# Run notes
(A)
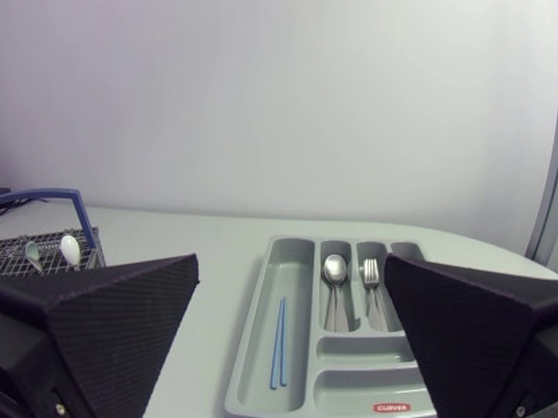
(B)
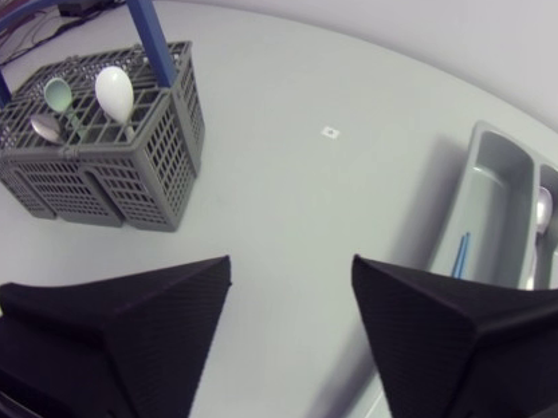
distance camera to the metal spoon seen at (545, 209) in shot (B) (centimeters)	25.0
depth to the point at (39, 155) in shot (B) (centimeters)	18.4
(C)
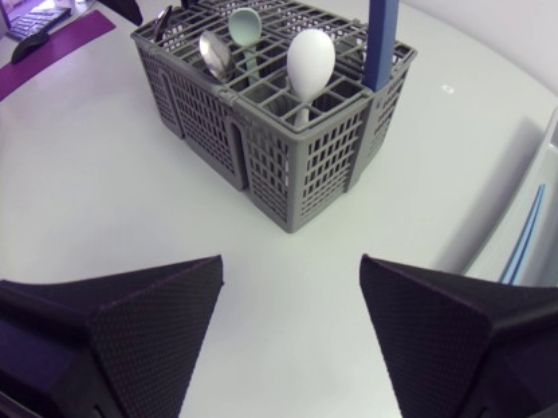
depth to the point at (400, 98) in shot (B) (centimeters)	38.7
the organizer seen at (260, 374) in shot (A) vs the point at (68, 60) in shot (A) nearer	organizer seen at (260, 374) in shot (A)
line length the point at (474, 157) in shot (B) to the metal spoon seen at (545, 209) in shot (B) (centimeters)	12.4
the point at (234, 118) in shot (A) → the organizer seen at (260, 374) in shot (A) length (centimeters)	56.6
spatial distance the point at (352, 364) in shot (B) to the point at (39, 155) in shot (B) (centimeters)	29.5
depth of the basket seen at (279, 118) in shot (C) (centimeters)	15.5
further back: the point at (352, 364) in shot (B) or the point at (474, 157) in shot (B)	point at (474, 157) in shot (B)
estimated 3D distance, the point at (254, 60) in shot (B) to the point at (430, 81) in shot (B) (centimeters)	28.7
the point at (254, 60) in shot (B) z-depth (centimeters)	43.8
